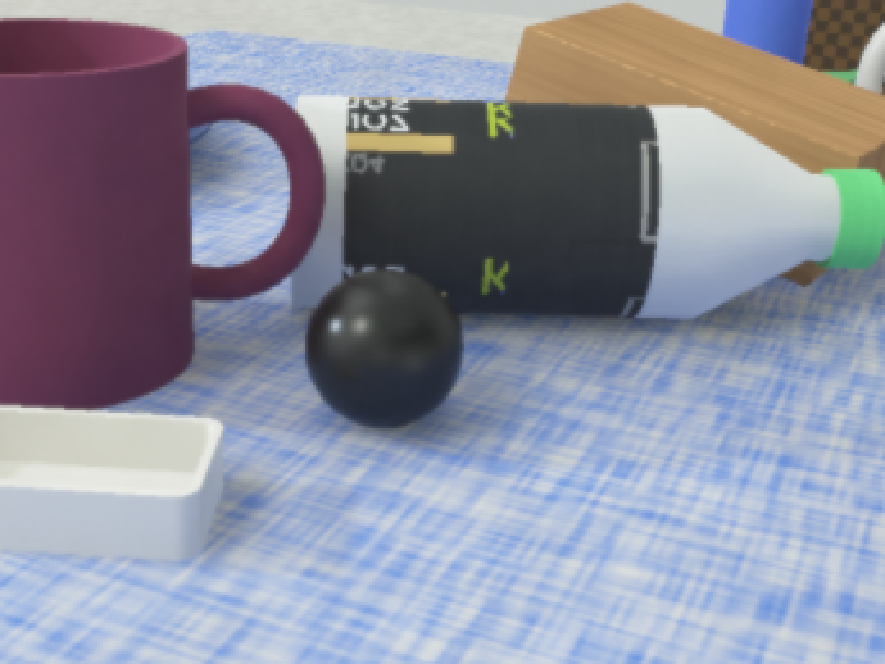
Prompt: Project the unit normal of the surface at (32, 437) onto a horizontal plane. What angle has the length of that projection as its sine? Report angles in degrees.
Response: ~90°.

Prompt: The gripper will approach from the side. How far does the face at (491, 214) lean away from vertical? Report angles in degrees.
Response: ~13°.

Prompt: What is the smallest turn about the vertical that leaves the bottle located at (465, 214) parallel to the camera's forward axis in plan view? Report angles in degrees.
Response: ~86°.

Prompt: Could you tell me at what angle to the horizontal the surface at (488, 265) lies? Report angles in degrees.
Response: ~76°.

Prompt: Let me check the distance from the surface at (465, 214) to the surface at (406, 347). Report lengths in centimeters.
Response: ~7.4 centimeters.

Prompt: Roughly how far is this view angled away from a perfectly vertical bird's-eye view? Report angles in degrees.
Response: ~68°.

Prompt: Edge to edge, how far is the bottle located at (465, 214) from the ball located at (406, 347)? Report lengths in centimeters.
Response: ~3.3 centimeters.

